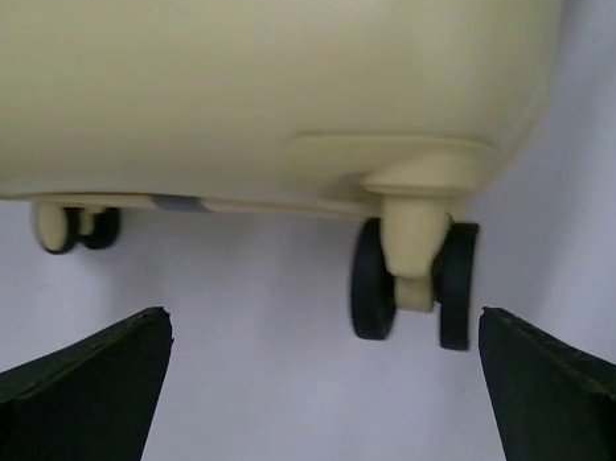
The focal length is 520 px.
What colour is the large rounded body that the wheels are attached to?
The large rounded body is a pale cream yellow.
Can you see whether the spot at (407, 382) or the spot at (17, 132) is farther from the camera? Reply in plain English.
Of the spot at (407, 382) and the spot at (17, 132), the more distant from the viewpoint is the spot at (407, 382).
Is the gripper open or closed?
The gripper is open, with its two fingers spread well apart.
Is the shell at (233, 57) at a shallower depth than the spot at (228, 332)?
Yes
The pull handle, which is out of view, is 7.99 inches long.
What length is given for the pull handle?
7.99 inches
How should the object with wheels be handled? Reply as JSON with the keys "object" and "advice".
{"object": "wheeled object", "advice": "Hold it by its main body rather than its wheels, and steady it so it does not roll away."}
I need to know: is the black-and-cream wheel at (415, 279) over 37 centimetres from the camera?
No
Need depth of the spot at (553, 320) from the camera. Measure in centimeters. Reply in plain English.
The estimated depth of the spot at (553, 320) from the camera is 36.2 centimetres.
